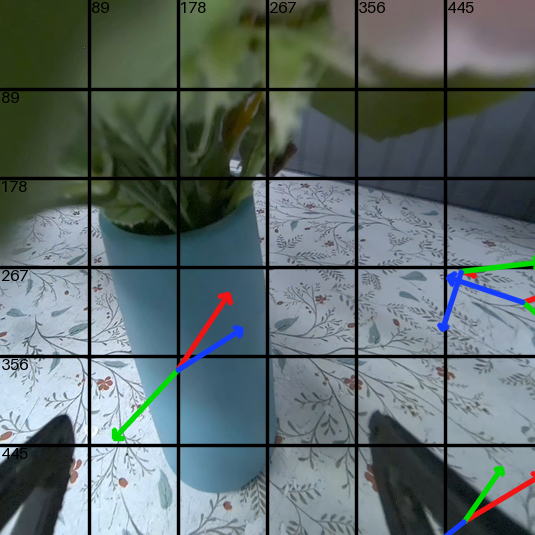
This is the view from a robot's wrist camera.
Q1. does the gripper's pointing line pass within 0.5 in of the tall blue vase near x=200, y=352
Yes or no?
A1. No.

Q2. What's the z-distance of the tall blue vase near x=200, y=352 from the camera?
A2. 6.1 in.

